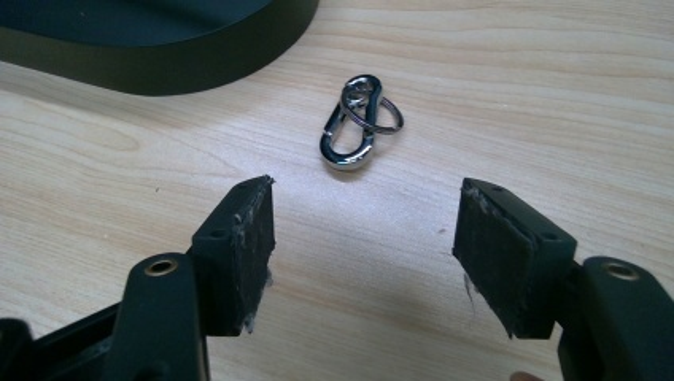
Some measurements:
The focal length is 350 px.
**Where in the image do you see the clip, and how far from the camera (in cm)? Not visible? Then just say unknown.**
(355, 126), 15.5 centimeters

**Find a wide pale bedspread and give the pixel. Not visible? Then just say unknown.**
unknown

